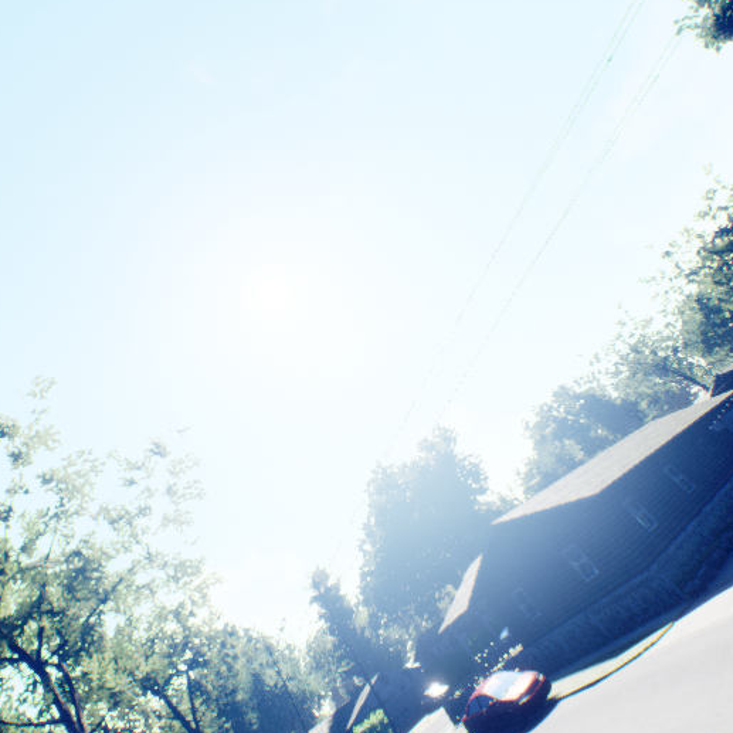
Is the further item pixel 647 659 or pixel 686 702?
pixel 647 659

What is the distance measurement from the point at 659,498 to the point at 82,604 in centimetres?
2810

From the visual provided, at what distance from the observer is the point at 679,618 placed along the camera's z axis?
15080 mm

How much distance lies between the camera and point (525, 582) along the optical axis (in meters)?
25.0

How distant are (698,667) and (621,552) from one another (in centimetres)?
1017

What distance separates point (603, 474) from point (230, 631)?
53734 mm

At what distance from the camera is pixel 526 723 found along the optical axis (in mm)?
17255

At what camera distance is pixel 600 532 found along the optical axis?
69.2 ft

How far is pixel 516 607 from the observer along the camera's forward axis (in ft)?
84.8

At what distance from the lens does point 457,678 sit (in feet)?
182

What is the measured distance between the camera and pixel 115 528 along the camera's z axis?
22637 mm

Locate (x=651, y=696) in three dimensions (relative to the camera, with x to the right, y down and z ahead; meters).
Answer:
(6.99, 8.15, 11.41)

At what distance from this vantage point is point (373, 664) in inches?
2651

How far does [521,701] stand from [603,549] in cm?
762

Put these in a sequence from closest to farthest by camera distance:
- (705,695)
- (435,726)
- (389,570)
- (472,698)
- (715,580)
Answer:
(705,695) → (715,580) → (472,698) → (435,726) → (389,570)

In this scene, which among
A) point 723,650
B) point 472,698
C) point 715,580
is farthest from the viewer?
point 472,698

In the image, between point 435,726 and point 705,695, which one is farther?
point 435,726

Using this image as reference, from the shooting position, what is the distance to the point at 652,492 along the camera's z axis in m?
23.7

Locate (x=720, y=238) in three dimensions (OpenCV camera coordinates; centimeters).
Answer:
(4184, -1506, 5511)

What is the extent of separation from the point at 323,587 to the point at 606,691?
7021 centimetres

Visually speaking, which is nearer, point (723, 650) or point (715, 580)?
point (723, 650)

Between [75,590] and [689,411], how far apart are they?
37.8m

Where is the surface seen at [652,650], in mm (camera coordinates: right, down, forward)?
(8868, 8832, 14406)
